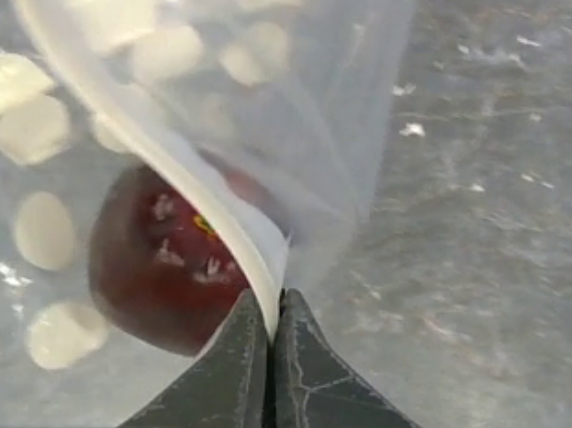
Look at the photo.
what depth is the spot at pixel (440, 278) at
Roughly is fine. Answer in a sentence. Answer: I'd say 380mm.
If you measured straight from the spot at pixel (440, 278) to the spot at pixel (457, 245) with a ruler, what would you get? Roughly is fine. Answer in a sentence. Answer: The distance is about 20mm.
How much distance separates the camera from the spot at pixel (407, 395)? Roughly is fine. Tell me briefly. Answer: Around 377mm.
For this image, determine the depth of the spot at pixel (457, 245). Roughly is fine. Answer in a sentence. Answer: The spot at pixel (457, 245) sits about 381mm away.
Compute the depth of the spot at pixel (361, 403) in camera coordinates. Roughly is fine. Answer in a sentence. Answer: Its depth is about 87mm.
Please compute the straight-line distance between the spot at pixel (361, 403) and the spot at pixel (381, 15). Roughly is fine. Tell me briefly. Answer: Around 342mm.
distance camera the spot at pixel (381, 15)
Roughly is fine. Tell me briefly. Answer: Depth: 399mm.
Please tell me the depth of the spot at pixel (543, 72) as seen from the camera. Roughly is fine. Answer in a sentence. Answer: The spot at pixel (543, 72) sits about 384mm away.
